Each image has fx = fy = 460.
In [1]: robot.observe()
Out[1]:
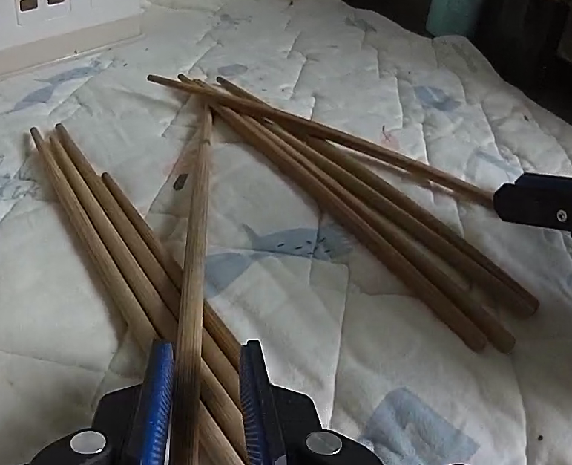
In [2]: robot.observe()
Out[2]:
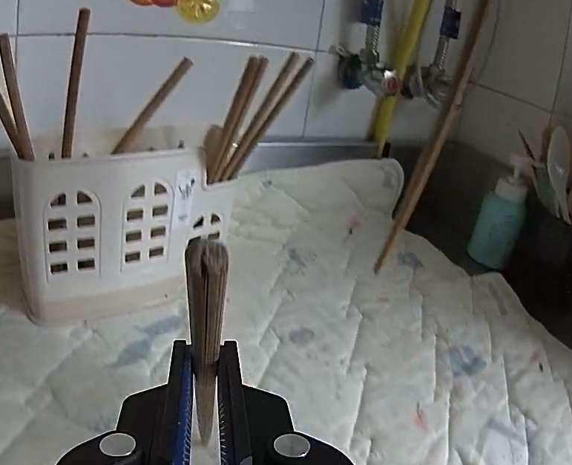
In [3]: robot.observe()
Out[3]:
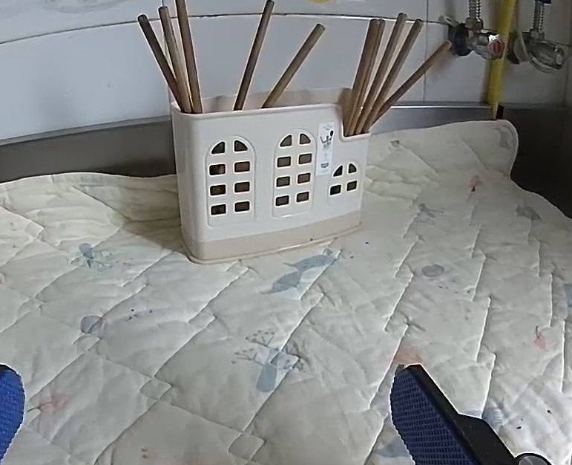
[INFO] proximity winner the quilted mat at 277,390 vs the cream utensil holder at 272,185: quilted mat
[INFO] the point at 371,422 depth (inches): 10.6
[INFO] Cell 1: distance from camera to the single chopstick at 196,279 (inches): 6.3
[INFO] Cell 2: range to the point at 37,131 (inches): 15.0
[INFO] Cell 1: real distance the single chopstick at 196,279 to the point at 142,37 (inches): 11.1
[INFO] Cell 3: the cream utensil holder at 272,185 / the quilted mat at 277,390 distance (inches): 7.7
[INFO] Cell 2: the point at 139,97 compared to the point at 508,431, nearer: point at 508,431
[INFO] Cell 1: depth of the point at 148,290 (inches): 6.2
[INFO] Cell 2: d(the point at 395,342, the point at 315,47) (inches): 13.3
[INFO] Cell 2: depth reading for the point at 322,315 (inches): 16.8
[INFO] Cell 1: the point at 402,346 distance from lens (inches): 6.5
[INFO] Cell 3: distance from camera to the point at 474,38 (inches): 20.3
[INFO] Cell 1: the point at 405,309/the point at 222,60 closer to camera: point at 405,309
